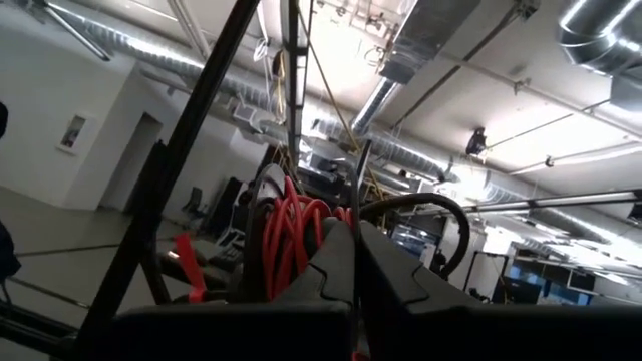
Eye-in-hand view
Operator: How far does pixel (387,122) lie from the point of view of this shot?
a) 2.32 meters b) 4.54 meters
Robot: b) 4.54 meters
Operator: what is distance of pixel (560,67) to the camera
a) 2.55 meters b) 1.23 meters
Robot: a) 2.55 meters
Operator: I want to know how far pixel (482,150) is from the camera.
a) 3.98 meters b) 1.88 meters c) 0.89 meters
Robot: a) 3.98 meters
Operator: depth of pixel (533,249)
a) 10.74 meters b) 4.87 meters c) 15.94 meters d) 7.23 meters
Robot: b) 4.87 meters
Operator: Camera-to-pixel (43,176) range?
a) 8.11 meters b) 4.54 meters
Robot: b) 4.54 meters
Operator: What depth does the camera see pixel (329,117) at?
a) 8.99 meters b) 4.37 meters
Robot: b) 4.37 meters
